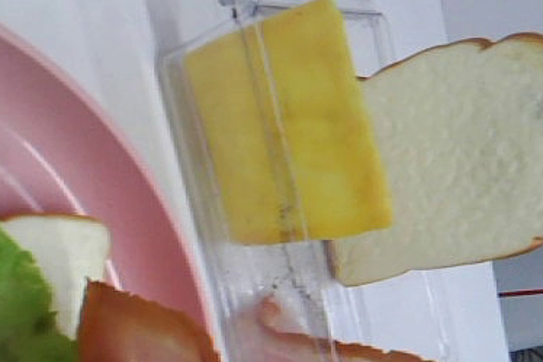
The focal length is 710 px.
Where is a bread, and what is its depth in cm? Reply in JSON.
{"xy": [490, 130], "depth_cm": 32.6}
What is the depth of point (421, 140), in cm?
34.1
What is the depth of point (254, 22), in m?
0.25
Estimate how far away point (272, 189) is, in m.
0.27
